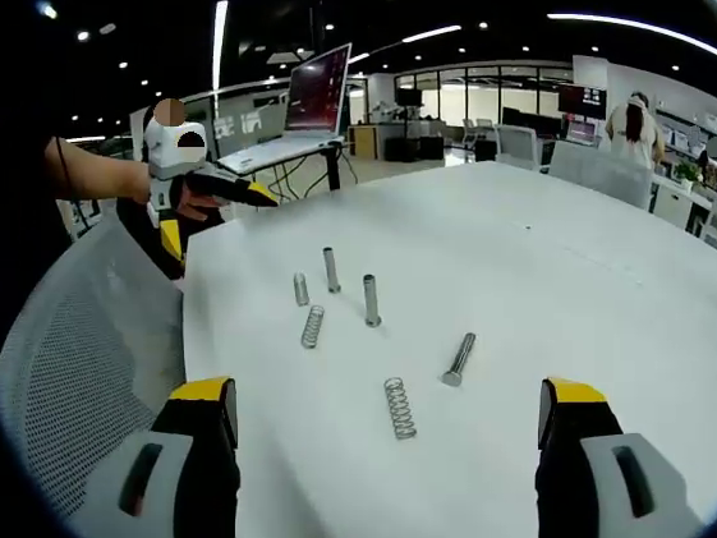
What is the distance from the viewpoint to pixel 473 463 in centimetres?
14.2

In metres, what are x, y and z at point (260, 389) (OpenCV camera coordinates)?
(-0.092, 0.109, 0.220)

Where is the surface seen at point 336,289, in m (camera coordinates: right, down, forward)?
(-0.027, 0.025, 0.337)

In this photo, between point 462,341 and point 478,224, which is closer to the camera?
point 462,341

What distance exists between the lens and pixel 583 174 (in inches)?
28.47

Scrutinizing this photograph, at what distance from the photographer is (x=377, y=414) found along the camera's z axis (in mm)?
192

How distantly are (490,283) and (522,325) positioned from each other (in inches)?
3.23

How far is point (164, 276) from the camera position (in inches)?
14.12

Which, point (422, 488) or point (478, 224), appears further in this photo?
point (478, 224)

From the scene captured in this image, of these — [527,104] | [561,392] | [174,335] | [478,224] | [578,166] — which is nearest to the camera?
[561,392]

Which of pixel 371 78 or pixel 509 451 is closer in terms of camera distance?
pixel 509 451

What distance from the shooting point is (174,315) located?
0.323 metres

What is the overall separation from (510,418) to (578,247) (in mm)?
373

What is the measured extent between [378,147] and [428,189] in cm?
465.4

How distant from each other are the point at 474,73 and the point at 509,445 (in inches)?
261.66

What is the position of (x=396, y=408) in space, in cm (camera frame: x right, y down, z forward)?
(2.9, 11.1, 19.4)

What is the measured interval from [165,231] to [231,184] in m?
0.121

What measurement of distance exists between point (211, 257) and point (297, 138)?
1.432 ft

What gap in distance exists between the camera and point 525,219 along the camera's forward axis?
1.566 feet

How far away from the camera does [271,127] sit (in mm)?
5063

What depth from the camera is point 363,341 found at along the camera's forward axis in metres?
0.262

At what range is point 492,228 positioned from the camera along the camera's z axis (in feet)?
1.488

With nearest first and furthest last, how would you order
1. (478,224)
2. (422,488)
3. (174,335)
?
(422,488) → (174,335) → (478,224)
